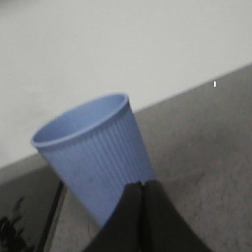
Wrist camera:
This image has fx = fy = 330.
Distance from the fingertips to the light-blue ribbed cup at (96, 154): twelve centimetres.
